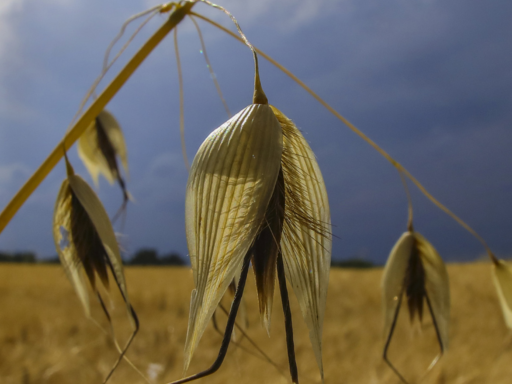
length estimate for the ribbed seed husk located at <306, 230>: 2.4 cm
depth of the ribbed seed husk located at <306, 230>: 5.0 cm
